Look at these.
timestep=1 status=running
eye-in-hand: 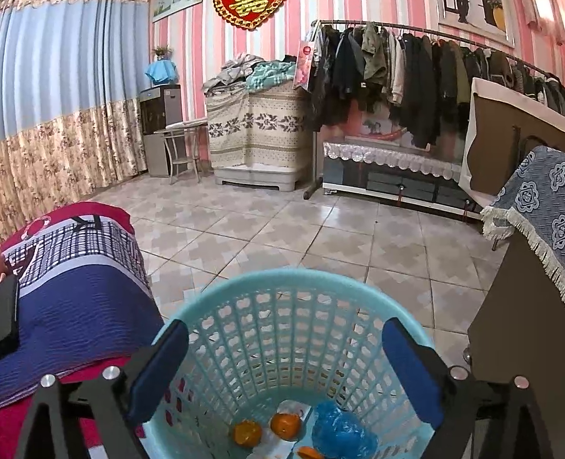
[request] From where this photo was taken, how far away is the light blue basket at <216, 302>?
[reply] 25.0 cm
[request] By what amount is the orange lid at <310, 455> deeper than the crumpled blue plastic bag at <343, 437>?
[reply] 5.4 cm
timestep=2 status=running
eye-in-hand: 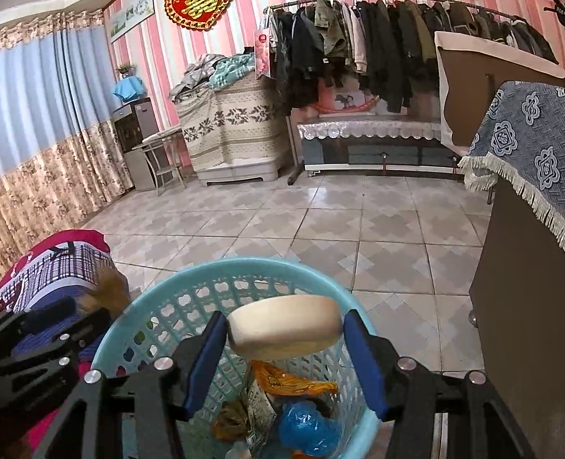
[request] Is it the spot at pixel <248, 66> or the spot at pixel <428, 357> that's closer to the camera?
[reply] The spot at pixel <428, 357>
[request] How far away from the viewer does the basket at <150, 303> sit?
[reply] 23.9 cm
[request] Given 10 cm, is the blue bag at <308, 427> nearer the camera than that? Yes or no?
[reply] No
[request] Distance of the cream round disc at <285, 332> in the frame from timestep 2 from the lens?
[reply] 10.1 cm
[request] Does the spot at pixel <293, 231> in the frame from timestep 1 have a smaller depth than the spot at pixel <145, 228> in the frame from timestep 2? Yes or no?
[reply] Yes
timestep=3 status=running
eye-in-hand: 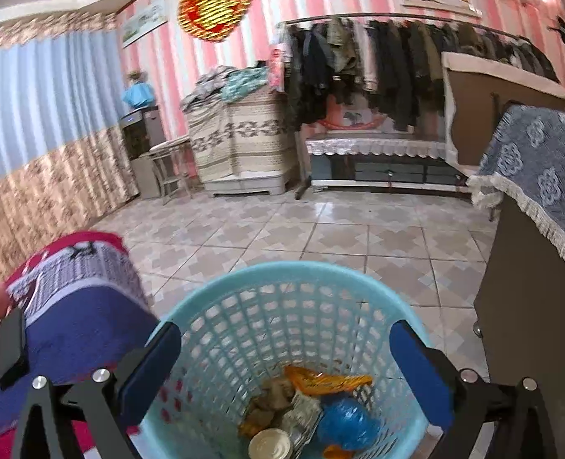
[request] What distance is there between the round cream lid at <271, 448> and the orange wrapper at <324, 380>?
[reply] 12.0 cm
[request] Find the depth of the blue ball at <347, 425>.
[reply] 19.7 cm
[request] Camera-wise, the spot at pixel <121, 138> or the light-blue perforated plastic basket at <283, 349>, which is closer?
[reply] The light-blue perforated plastic basket at <283, 349>
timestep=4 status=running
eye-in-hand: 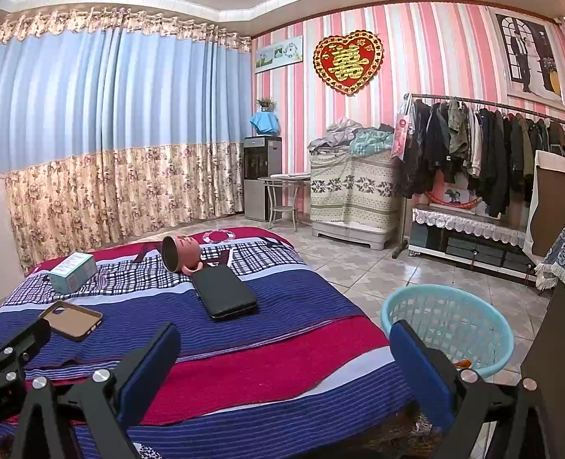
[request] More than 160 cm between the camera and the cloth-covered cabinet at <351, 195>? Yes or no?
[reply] Yes
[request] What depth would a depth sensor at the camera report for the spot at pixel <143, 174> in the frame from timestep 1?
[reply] 275.0 cm
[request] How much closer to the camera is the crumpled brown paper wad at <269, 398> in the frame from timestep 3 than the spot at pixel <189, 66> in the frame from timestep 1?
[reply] 191.8 cm
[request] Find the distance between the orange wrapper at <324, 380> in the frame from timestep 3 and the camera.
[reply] 29.2 cm
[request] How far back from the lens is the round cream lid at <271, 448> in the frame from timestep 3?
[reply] 23.5 cm
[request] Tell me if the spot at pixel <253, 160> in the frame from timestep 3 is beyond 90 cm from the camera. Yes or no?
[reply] Yes
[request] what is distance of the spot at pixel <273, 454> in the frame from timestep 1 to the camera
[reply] 25.1 cm
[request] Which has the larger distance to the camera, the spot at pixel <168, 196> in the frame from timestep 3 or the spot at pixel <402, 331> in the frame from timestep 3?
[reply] The spot at pixel <168, 196> in the frame from timestep 3
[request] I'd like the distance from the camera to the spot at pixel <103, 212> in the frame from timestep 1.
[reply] 44.7 cm
